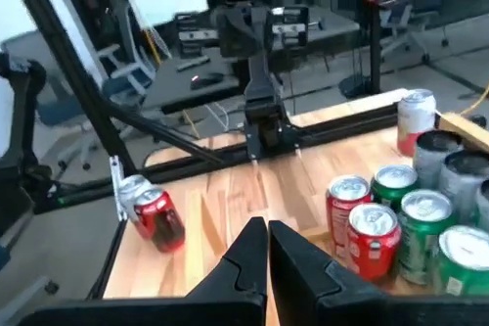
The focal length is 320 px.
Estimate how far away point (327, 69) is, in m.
3.38
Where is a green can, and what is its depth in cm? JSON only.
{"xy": [468, 264], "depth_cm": 30.6}
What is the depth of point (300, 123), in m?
0.88
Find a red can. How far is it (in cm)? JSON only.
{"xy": [160, 228], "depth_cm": 55.5}
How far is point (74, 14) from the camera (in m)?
2.98
